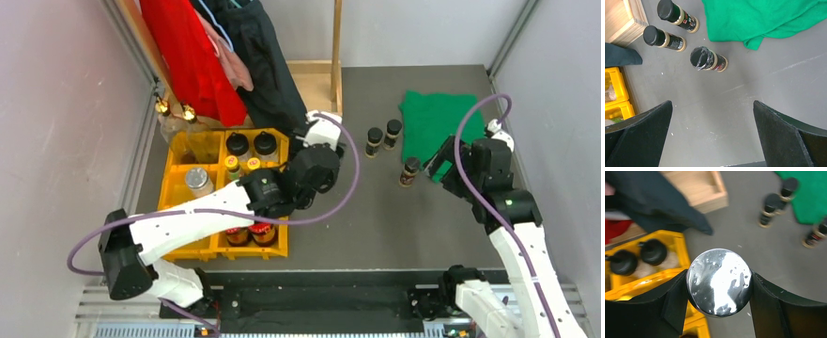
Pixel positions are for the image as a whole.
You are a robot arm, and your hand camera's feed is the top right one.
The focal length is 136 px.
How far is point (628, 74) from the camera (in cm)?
47.1
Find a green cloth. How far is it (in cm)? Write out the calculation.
Position in the image: (761, 17)
Edge pixels: (706, 25), (814, 25)
Span in the image = 814 - 706 = 108 px
Physical span ≈ 22.4 cm
Depth = focal length · physical span / span in the image = 136 · 22.4 / 108 = 28.2 cm
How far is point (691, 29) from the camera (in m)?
0.340
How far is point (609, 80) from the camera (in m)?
0.485
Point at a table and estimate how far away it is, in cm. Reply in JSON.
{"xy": [744, 104], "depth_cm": 32.1}
